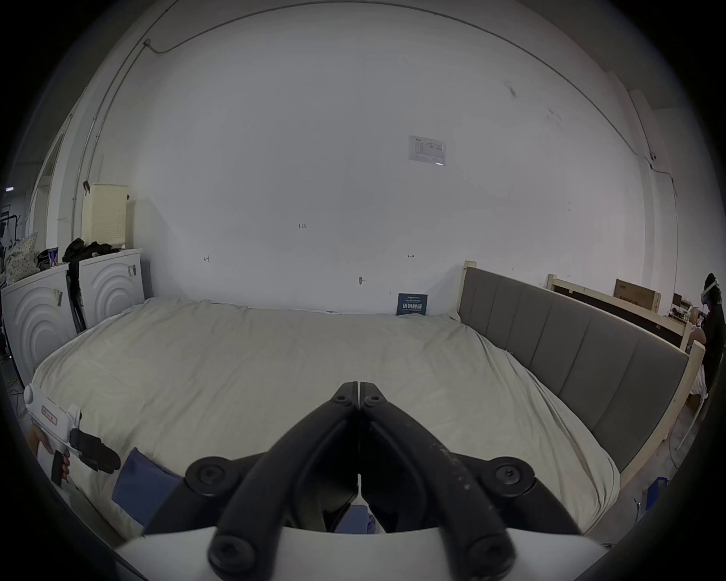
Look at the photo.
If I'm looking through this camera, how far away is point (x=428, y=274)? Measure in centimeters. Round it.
Approximately 119 centimeters
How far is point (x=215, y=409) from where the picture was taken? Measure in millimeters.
Approximately 383 millimeters
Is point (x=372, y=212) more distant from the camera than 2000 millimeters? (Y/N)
N
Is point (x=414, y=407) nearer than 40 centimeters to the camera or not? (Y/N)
N
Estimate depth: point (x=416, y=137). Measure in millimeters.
Approximately 1002 millimeters
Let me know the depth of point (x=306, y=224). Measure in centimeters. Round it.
Approximately 110 centimeters
